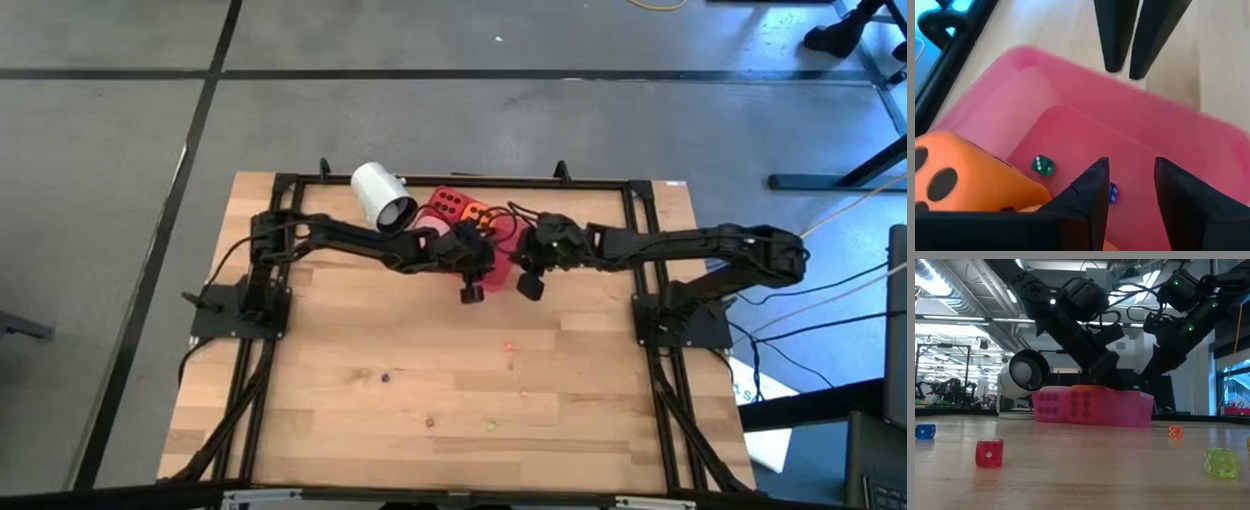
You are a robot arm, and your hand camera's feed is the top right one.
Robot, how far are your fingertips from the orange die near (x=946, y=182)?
roughly 0.095 m
